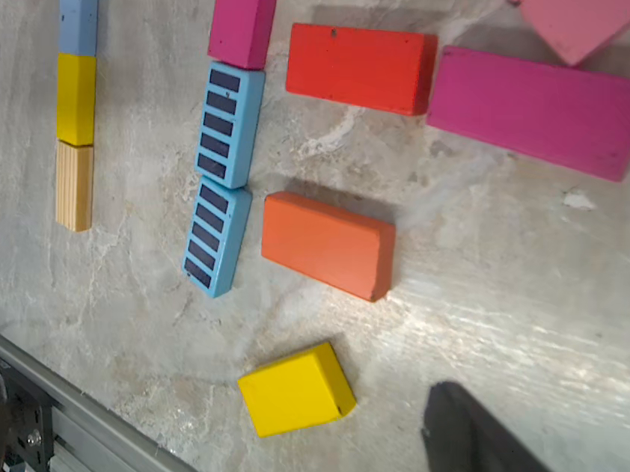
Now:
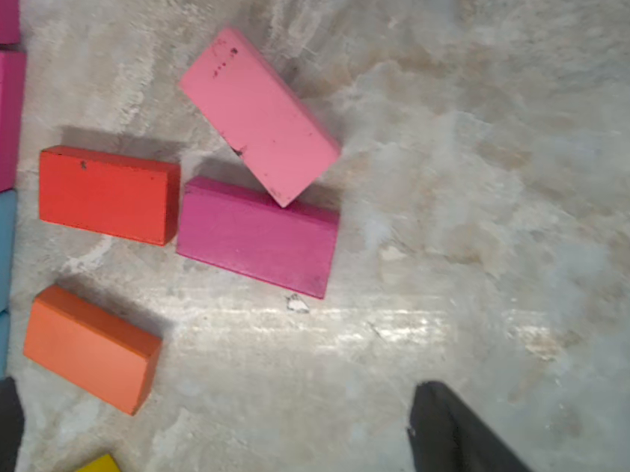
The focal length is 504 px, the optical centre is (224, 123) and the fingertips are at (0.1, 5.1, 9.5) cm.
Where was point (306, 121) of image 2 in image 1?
out of view
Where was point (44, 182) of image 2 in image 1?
[293, 54]
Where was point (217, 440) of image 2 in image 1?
[452, 351]
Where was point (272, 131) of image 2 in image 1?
out of view
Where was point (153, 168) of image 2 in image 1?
[408, 35]
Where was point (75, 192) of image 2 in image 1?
[323, 63]
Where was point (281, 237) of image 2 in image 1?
[564, 103]
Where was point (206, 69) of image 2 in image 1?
out of view
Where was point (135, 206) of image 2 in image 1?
[385, 77]
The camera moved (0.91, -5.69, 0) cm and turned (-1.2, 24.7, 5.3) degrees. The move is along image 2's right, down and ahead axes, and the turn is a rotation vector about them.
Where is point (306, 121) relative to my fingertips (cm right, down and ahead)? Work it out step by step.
Match in image 1: out of view, so can't triangulate
Depth by eye ≈ 18.2 cm
Right of the camera = (x − centre x) × depth ÷ focal length = (306 − 224) × 18.2 ÷ 504 = 3.0 cm
Down from the camera = (y − centre y) × depth ÷ focal length = (121 − 123) × 18.2 ÷ 504 = -0.1 cm
Offset = (right, down, depth) − fingertips = (3.0, -0.1, 18.2) − (0.1, 5.1, 9.5) = (2.9, -5.2, 8.7) cm
Would the fingertips close on that exact spot? no
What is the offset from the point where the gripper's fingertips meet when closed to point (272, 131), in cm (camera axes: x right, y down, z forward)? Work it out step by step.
Match in image 1: out of view, so can't triangulate
Depth by eye ≈ 18.6 cm
Right of the camera = (x − centre x) × depth ÷ focal length = (272 − 224) × 18.6 ÷ 504 = 1.8 cm
Down from the camera = (y − centre y) × depth ÷ focal length = (131 − 123) × 18.6 ÷ 504 = 0.3 cm
Offset = (right, down, depth) − fingertips = (1.8, 0.3, 18.6) − (0.1, 5.1, 9.5) = (1.7, -4.8, 9.1) cm
Would the fingertips close on that exact spot? no
